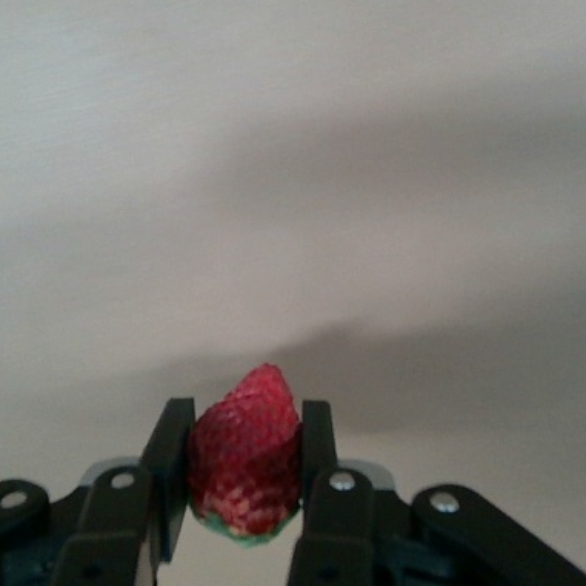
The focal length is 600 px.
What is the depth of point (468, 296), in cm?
18.0
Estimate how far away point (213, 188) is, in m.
0.179
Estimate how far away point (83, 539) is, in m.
0.096
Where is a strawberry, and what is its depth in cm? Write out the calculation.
Location: (243, 446)
Edges: (243, 379), (243, 543)
Span in pixels = 543 - 379 = 164 px
Real span ≈ 3.7 cm
Depth = focal length · real span / span in pixels = 600 · 3.7 / 164 = 13.5 cm
